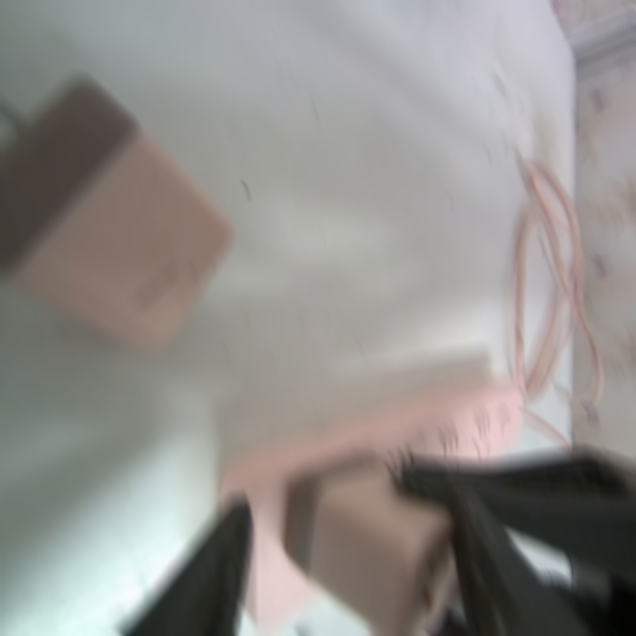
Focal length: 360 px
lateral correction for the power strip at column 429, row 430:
right
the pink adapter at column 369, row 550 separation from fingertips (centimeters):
1.0
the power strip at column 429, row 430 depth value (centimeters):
16.8
